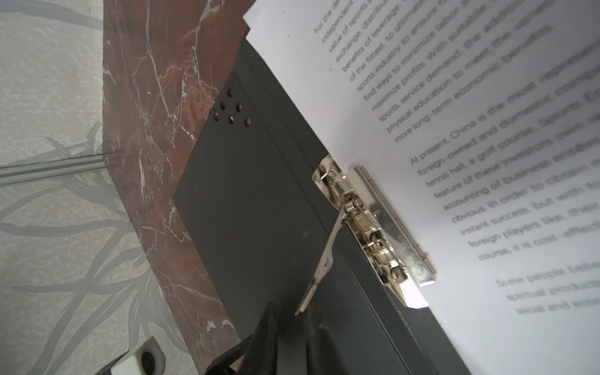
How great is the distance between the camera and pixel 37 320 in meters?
0.434

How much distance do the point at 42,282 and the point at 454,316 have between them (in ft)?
2.472

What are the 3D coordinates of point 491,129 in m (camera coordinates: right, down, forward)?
(0.078, -0.022, 0.094)

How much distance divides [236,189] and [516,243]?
0.198 meters

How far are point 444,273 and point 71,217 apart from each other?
780 mm

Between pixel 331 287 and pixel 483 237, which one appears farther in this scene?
pixel 331 287

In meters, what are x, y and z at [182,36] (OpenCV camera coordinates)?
(-0.118, -0.140, 0.212)

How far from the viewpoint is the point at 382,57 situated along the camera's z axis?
11.0cm

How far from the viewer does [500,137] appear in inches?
3.66

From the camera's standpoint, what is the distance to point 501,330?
0.364ft

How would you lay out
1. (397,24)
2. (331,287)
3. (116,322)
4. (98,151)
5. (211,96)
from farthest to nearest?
(98,151), (116,322), (211,96), (331,287), (397,24)

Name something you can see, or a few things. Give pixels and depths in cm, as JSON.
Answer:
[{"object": "metal clip", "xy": [373, 227], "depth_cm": 13.3}]

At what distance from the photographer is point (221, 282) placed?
29.5cm

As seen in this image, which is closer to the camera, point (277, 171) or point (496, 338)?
point (496, 338)

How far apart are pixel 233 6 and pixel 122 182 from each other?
0.503 metres

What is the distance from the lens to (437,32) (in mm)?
96

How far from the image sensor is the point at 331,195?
144 mm

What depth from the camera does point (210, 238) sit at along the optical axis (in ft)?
0.926
